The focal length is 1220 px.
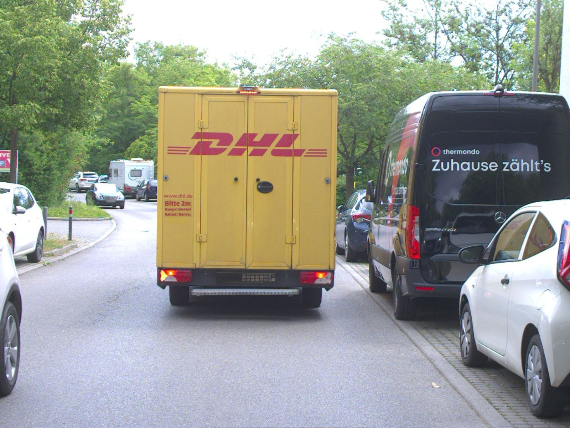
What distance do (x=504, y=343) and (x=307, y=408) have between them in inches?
65.4

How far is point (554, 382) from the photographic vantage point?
786 cm

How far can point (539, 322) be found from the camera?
814 cm

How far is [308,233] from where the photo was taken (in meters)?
13.8

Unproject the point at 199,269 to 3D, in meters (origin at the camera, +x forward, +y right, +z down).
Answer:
(13.81, -0.97, 0.62)

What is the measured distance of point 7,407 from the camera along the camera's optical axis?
8.60 meters

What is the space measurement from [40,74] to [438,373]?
635 inches

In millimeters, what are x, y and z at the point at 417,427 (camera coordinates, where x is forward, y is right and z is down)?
(8022, 873, 1393)

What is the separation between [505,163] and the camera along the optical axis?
41.7 ft

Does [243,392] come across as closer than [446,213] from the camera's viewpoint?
Yes

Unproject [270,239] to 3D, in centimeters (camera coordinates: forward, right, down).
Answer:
(1385, -17, 29)

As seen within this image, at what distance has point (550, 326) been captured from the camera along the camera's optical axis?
7896 mm

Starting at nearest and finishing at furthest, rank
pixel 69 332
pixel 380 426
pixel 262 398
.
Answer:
1. pixel 380 426
2. pixel 262 398
3. pixel 69 332

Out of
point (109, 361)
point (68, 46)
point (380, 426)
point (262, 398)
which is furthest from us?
point (68, 46)

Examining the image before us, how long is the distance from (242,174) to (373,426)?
614 cm

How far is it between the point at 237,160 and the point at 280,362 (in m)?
3.38

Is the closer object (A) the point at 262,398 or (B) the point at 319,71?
(A) the point at 262,398

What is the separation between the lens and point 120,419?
822 cm

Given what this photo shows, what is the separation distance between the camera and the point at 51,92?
2671cm

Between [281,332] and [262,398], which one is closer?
[262,398]

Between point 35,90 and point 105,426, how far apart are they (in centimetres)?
1803

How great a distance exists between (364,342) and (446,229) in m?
1.52

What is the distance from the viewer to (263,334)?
12.9 metres
